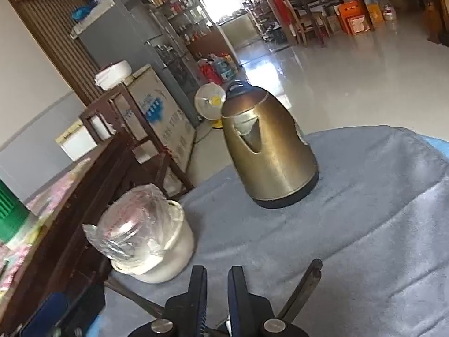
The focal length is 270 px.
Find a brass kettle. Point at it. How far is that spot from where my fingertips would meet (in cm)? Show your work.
Where the fingertips would meet: at (216, 276), depth ≈ 12.9 cm
Brass kettle: at (274, 160), depth ≈ 46.7 cm
Forward = object depth - fingertip depth = 46.7 - 12.9 = 33.8 cm
Right of the fingertips ≈ 10.5 cm
Down from the fingertips ≈ -10.8 cm
Straight-line distance = sqrt(forward^2 + right^2 + down^2) = sqrt(33.8^2 + 10.5^2 + (-10.8)^2) = 37.0 cm
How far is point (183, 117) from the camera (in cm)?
257.0
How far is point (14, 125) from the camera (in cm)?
145.6
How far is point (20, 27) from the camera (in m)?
1.556
